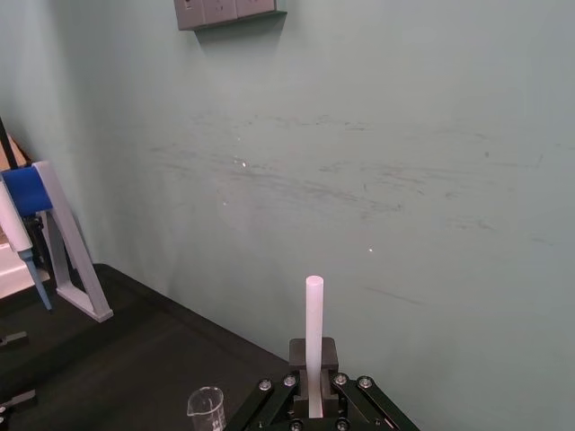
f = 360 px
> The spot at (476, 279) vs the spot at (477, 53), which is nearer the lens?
the spot at (477, 53)
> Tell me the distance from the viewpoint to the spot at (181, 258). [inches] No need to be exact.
44 inches
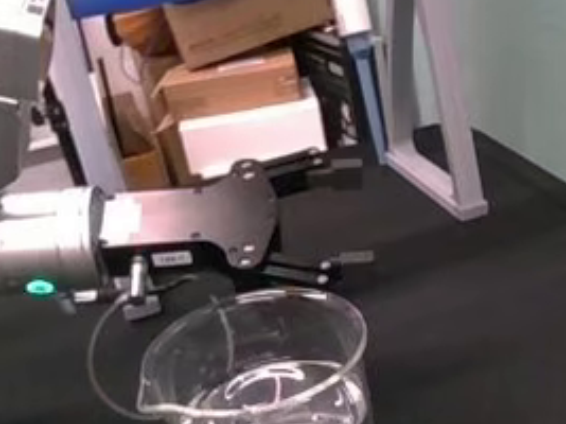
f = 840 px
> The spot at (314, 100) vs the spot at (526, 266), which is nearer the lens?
the spot at (526, 266)
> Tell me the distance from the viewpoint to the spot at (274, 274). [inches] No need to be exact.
18 inches
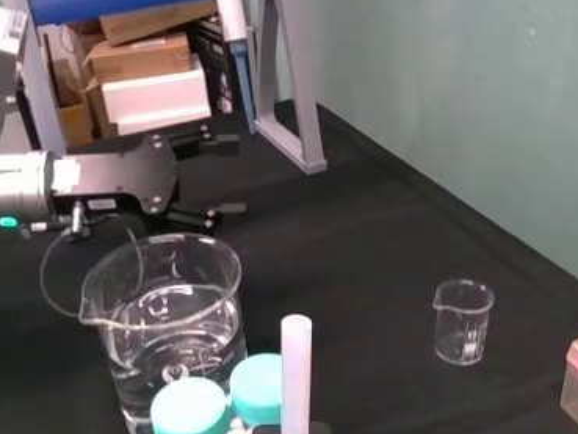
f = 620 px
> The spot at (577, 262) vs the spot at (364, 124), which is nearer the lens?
the spot at (577, 262)
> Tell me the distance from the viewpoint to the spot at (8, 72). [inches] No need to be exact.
15 inches
